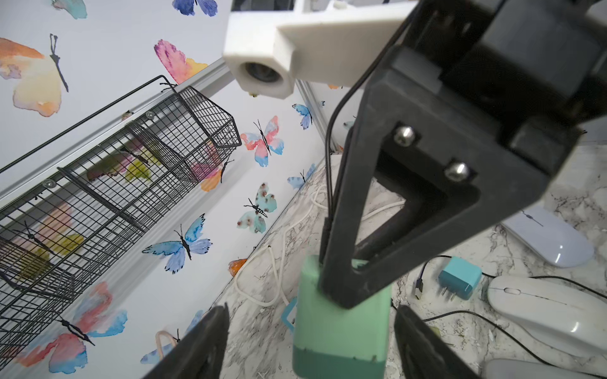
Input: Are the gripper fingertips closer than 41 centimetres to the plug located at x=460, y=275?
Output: yes
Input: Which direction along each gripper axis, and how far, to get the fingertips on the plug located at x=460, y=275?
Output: right 22.7 centimetres; down 15.5 centimetres; forward 16.6 centimetres
